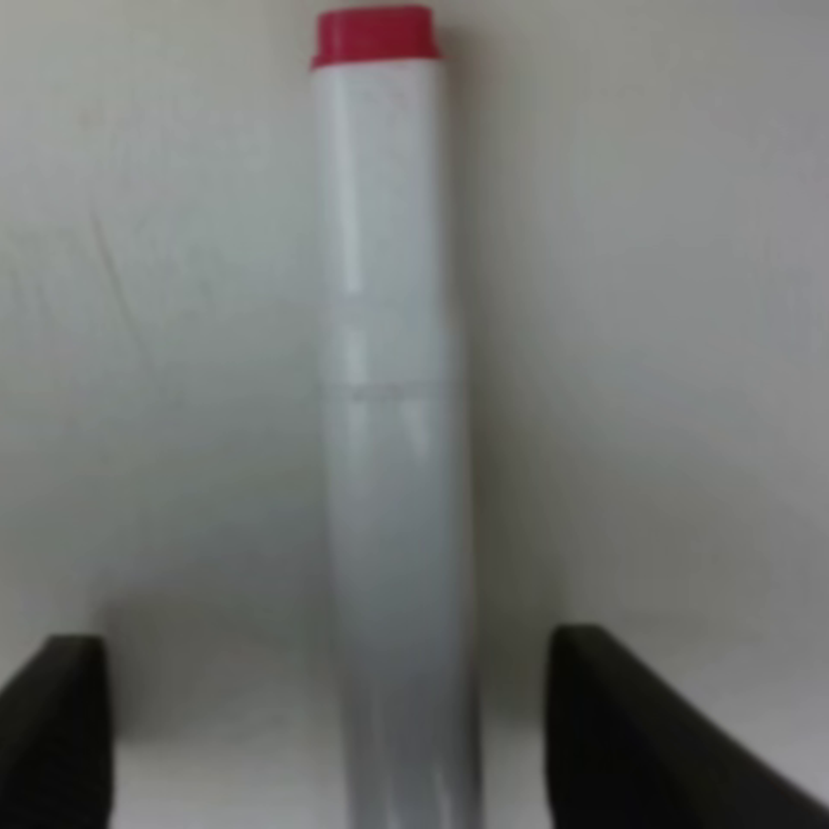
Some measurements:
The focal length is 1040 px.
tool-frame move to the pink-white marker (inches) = right by 0.3, then up by 1.2, then forward by 0.3
